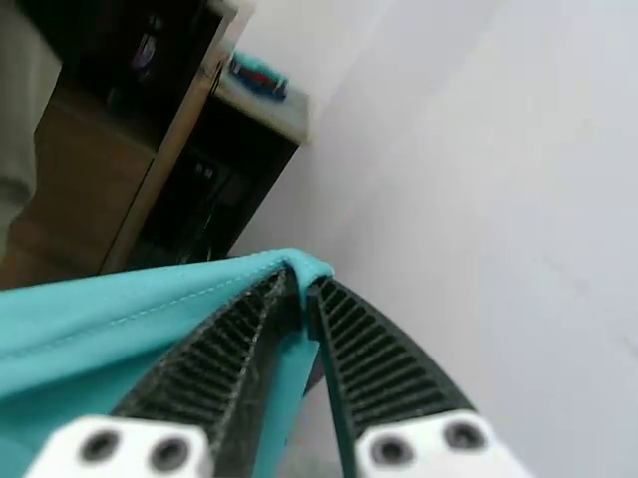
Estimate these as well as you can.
Which is farther from the spot the photo was taken from, the surface at (538, 361) or the surface at (465, 412)?
surface at (538, 361)
Compute the depth of the surface at (504, 107) in camera coordinates. Measure in inches. Number only.
28.2
Checking: how far is the surface at (604, 67) from my camera right now (inches)? Number only.
23.5
